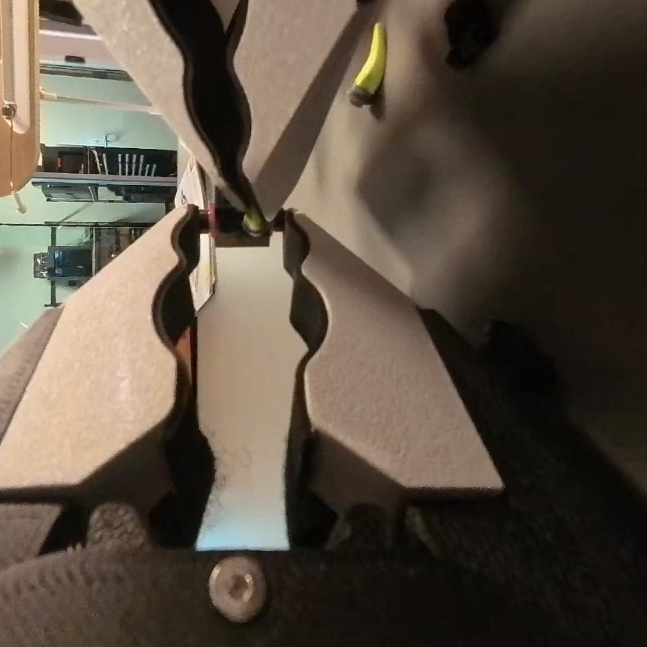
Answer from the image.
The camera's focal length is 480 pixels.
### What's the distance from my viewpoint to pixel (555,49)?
84 mm

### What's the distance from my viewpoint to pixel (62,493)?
61 mm

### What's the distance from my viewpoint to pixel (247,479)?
282 mm

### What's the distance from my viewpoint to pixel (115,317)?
87 mm

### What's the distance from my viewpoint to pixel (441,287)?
116 mm

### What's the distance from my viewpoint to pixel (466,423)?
80 mm

